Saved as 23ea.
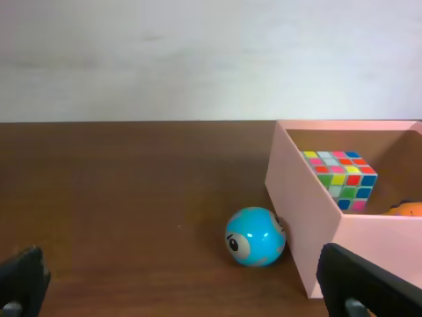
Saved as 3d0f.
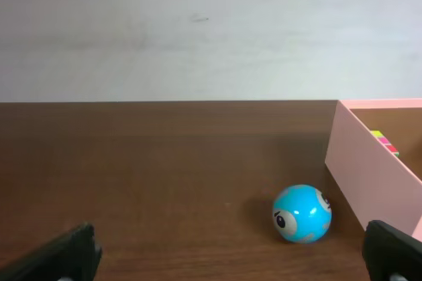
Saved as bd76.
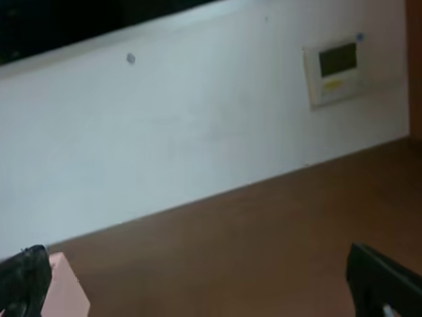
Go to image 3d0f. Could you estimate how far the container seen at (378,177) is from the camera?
Maybe 286mm.
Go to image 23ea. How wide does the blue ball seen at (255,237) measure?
Close to 60mm.
